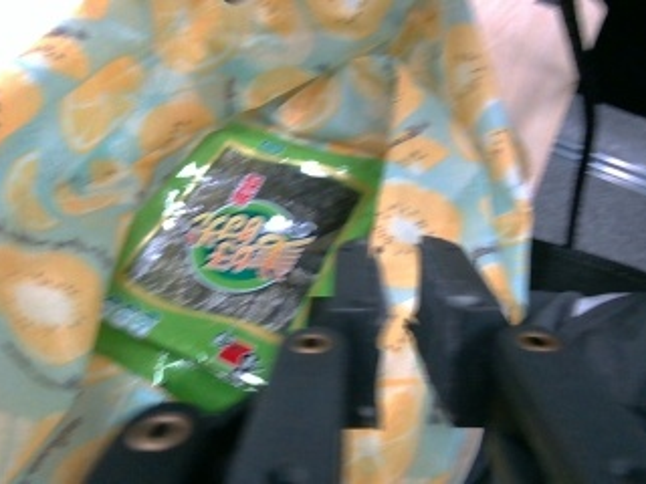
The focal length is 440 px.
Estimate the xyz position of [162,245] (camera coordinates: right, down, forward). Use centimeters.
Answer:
(-7.2, 0.1, 20.5)

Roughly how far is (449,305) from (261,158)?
6.85 inches

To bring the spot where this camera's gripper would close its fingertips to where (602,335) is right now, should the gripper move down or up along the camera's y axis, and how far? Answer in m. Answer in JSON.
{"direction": "down", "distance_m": 0.051}

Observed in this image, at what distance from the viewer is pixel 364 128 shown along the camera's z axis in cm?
23.1

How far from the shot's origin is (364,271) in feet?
0.309

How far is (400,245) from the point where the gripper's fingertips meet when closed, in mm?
50

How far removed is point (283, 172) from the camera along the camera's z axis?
0.744 ft

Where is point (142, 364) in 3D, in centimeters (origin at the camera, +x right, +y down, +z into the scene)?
(-7.1, 4.9, 18.0)

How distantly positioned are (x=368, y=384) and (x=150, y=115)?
0.178 metres

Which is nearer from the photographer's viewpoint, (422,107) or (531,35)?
(422,107)

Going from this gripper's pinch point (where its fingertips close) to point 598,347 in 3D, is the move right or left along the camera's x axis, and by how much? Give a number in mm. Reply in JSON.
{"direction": "right", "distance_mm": 144}

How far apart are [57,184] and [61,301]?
1.82 inches

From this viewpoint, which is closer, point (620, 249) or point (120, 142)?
point (120, 142)

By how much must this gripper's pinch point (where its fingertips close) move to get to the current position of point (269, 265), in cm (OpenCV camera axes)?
(-4.4, 0.4, 8.8)

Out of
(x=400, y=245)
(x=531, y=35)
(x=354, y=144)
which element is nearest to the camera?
(x=400, y=245)

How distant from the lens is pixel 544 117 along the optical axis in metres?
0.274

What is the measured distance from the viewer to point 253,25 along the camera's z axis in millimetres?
218

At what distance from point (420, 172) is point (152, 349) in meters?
0.129

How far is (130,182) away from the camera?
0.207m

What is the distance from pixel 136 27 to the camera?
0.191 m

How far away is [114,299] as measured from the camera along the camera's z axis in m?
0.192

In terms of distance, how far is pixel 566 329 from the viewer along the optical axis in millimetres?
270

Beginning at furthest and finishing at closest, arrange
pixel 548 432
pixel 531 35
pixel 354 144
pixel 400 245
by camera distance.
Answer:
1. pixel 531 35
2. pixel 354 144
3. pixel 400 245
4. pixel 548 432

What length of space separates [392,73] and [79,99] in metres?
0.141

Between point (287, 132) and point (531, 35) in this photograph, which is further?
point (531, 35)

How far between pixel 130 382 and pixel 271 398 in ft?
0.455

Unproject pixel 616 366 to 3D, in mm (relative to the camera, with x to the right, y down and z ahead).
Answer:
(167, 71, 234)
